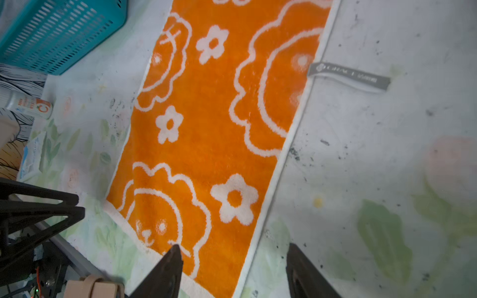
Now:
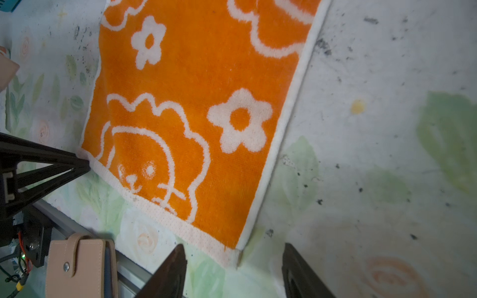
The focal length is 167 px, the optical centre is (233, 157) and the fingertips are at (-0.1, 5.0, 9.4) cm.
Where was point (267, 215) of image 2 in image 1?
[254, 278]
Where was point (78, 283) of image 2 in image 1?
out of view
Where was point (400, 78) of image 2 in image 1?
[345, 186]
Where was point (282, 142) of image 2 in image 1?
[266, 220]
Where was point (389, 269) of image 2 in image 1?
out of view
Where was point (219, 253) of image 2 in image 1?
out of view
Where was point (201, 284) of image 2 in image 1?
out of view
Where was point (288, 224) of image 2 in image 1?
[269, 287]
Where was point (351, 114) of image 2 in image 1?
[314, 206]
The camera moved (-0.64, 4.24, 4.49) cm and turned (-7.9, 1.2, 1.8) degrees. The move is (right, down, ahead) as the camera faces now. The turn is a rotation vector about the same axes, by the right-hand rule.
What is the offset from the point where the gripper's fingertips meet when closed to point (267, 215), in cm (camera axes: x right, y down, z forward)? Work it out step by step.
Same point in image 1: (254, 278)
Lens distortion: small, but non-square pixels can throw off triangulation
Depth by eye ≈ 12.3 cm
Right of the camera ≈ 2.5 cm
Down from the camera ≈ 4.0 cm
Offset = (right, down, depth) − fingertips = (2.5, 4.0, 12.3) − (-0.1, 5.0, 9.4) = (2.6, -1.0, 2.9) cm
Between the fingers? no
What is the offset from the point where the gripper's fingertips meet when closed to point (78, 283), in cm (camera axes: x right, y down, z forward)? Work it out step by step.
Same point in image 1: out of view, so can't triangulate
Depth by eye ≈ 18.9 cm
Right of the camera ≈ -17.7 cm
Down from the camera ≈ 13.4 cm
Offset = (right, down, depth) − fingertips = (-17.7, 13.4, 18.9) − (-0.1, 5.0, 9.4) = (-17.6, 8.4, 9.5) cm
Between the fingers? no
